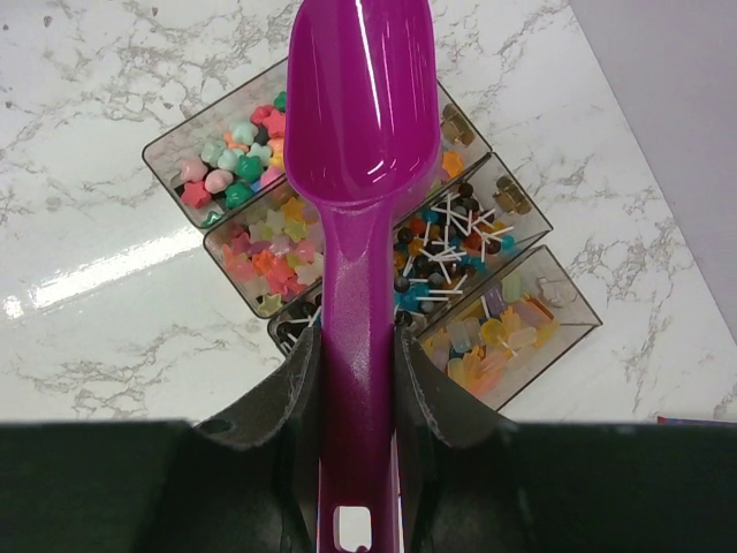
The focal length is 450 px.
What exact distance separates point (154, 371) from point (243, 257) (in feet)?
0.39

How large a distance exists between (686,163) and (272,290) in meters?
0.40

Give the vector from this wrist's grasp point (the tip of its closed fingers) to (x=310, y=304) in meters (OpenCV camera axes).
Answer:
(-0.045, 0.002, 0.225)

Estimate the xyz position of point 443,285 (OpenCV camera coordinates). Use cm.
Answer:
(6.6, 0.7, 38.7)

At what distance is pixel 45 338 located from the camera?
359 millimetres

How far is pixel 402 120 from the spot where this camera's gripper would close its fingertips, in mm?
84

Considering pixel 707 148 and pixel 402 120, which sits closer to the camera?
pixel 402 120

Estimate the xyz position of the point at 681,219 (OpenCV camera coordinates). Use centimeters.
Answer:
(31.5, -5.8, 44.6)

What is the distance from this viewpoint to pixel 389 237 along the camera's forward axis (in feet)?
0.48

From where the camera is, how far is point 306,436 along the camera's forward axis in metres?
0.09

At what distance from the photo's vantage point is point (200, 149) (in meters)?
0.40

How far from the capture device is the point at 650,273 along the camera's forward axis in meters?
0.44

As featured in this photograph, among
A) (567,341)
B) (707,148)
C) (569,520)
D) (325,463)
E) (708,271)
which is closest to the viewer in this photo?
(569,520)

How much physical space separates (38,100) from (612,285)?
545 millimetres

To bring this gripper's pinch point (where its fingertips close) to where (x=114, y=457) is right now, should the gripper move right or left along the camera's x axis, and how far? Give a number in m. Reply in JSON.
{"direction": "left", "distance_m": 0.016}

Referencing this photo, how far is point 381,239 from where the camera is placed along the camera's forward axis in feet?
0.47

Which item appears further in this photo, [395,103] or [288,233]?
[288,233]

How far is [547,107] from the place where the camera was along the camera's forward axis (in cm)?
44.9

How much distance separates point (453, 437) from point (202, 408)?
1.139 feet

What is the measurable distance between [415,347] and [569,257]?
0.36m

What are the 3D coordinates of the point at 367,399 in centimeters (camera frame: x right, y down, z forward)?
(0.0, 3.4, 12.5)

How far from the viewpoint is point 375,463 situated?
0.398 ft

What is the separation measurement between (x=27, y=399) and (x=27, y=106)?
0.24 meters

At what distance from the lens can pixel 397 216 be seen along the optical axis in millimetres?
154

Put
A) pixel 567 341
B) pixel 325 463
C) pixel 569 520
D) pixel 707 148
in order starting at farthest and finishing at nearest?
1. pixel 707 148
2. pixel 567 341
3. pixel 325 463
4. pixel 569 520

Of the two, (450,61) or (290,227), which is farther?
(450,61)

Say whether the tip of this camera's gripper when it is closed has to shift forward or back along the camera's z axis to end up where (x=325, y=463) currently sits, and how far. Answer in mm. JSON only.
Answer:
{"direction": "back", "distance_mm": 28}
